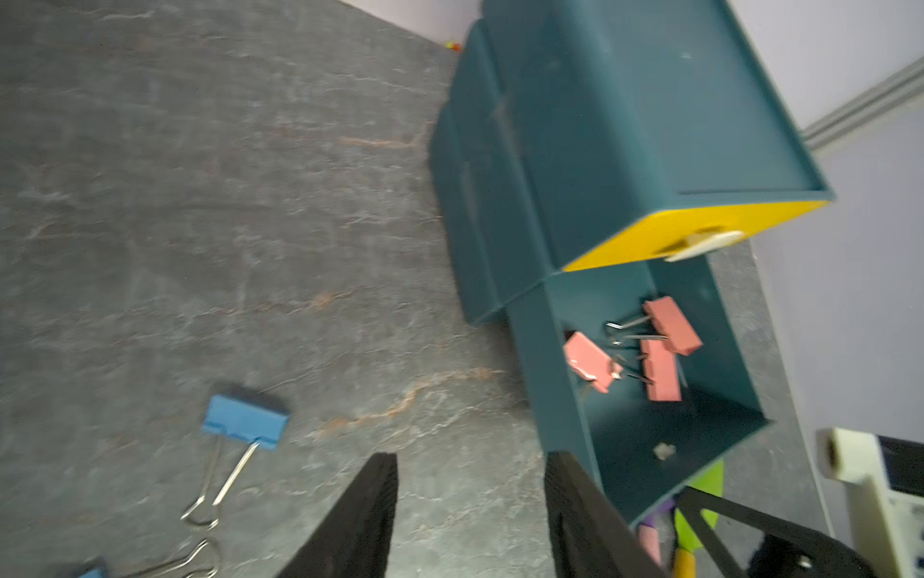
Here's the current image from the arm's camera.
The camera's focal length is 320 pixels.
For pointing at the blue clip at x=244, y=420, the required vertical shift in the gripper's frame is down.
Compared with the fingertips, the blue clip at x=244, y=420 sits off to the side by 0.161 m left.
